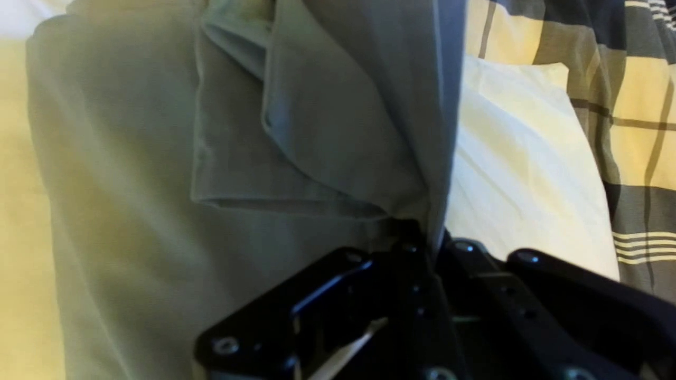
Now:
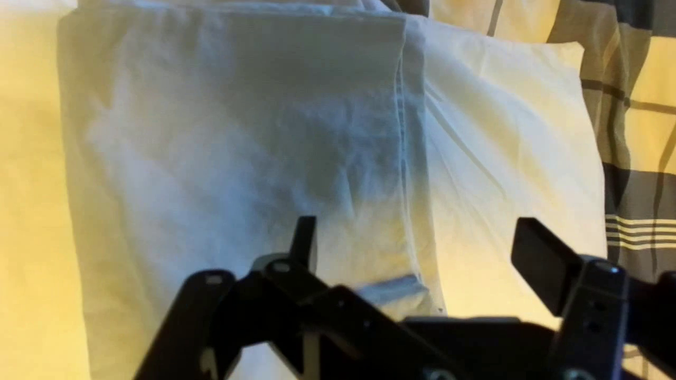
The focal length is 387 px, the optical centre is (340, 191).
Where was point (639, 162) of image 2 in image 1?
[627, 176]
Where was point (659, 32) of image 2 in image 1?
[633, 53]
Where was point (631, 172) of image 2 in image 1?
[622, 187]
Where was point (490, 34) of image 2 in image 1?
[481, 56]
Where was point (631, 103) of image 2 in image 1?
[614, 120]
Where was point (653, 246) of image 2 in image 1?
[648, 259]
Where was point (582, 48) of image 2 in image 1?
[566, 69]
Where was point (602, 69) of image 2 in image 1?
[587, 88]
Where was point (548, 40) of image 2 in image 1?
[534, 61]
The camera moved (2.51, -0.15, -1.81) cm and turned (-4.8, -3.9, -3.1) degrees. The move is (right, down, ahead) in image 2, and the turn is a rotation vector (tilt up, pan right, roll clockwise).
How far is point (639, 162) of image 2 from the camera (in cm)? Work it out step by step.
Match in image 1: (627, 176)
Lens distortion: small
With the camera's turn undone = (627, 176) rotated by (4.8, 3.9, 3.1) degrees = (673, 159)
Disparity in x = 673 - 639 = 34 px
Pixels from centre = 673 - 340 = 333 px
Depth = (focal length × move right - pixels from centre × move ahead) / disparity = (387 × 2.51 - 333 × (-1.81)) / 34 = (971.37 - (-602.73)) / 34 = 1574.1 / 34 = 46.3 cm
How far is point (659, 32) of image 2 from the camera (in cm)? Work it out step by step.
Match in image 1: (633, 53)
Lens distortion: small
With the camera's turn undone = (633, 53) rotated by (4.8, 3.9, 3.1) degrees = (697, 24)
Disparity in x = 697 - 659 = 38 px
Pixels from centre = 697 - 340 = 357 px
Depth = (focal length × move right - pixels from centre × move ahead) / disparity = (387 × 2.51 - 357 × (-1.81)) / 38 = (971.37 - (-646.17)) / 38 = 1617.54 / 38 = 42.6 cm
